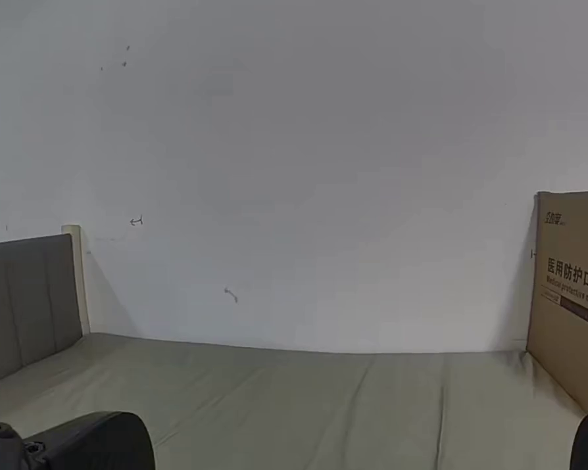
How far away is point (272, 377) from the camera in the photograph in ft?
2.984

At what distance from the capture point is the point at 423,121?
38.84 inches

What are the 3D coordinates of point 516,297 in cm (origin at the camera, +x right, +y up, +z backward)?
(66.2, -18.9, -97.3)

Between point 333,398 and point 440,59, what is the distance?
3.167 feet

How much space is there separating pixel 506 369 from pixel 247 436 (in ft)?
2.298

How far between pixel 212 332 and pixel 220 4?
1.060 meters

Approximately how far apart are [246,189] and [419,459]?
2.761ft

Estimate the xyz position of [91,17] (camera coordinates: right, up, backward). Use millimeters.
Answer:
(-821, 828, -1177)

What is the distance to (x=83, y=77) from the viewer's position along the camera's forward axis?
1.196 metres

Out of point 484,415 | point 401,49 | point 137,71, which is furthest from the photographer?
point 137,71

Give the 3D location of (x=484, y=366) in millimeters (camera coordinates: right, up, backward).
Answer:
(514, -366, -892)

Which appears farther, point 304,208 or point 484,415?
point 304,208

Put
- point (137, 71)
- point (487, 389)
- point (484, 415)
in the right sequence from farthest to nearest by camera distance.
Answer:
point (137, 71) > point (487, 389) > point (484, 415)

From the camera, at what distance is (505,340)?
988mm

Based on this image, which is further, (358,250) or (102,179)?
(102,179)

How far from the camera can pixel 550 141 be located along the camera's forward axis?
0.912 meters

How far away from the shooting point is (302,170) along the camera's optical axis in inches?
41.97

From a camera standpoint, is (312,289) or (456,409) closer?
(456,409)

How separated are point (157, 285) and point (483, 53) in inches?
49.46

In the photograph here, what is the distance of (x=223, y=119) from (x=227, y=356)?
702mm

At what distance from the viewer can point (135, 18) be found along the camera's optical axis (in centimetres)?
113.8

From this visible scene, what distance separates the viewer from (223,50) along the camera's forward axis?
1083 millimetres

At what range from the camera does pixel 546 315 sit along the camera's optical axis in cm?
85.8
